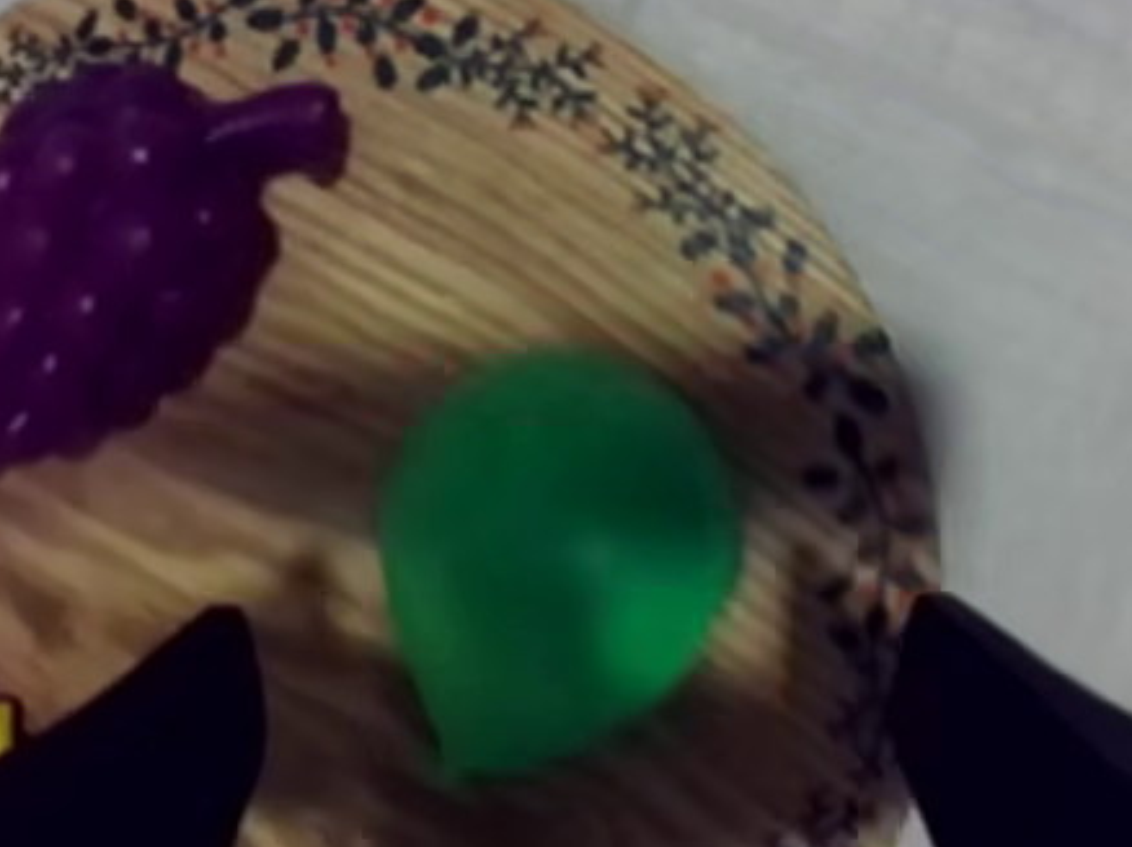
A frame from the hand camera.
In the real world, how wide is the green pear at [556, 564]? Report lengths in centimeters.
approx. 6.6 cm
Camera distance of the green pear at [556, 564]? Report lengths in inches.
approx. 6.2 in
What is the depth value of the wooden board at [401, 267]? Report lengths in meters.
approx. 0.218 m
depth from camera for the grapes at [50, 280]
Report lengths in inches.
approx. 6.7 in
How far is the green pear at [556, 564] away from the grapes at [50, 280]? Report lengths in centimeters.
approx. 11.0 cm
